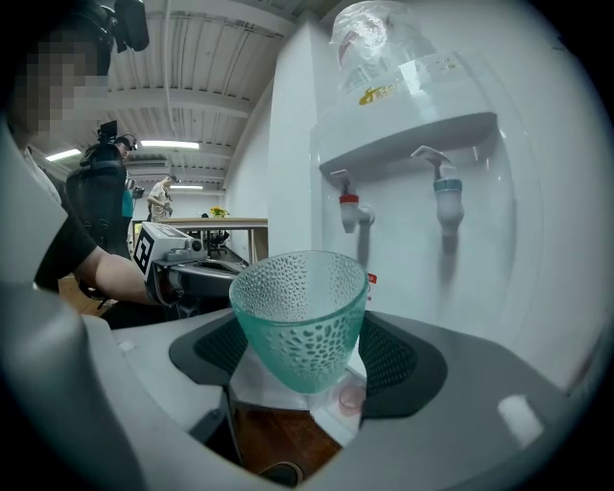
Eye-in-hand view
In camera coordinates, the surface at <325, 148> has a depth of 22 cm.
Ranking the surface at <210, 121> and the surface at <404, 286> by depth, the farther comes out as the surface at <210, 121>.
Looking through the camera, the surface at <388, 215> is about 18 cm away.
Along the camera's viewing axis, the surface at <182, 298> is 17 cm out.
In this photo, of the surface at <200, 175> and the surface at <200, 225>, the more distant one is the surface at <200, 175>.
